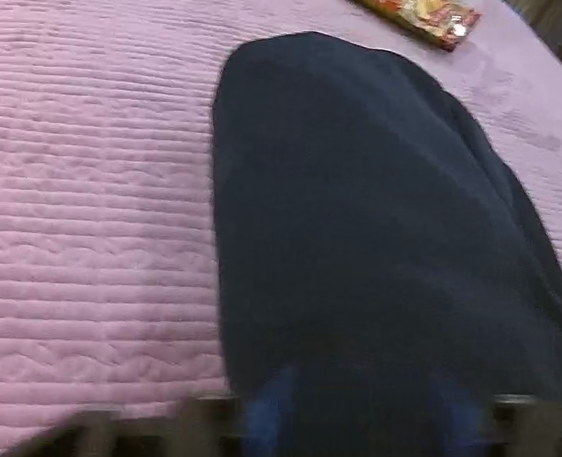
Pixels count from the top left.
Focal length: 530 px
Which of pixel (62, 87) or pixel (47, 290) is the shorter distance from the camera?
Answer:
pixel (47, 290)
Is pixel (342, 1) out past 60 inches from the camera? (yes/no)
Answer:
no
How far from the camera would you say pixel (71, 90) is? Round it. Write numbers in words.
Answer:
fourteen inches
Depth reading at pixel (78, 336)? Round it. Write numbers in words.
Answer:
ten inches
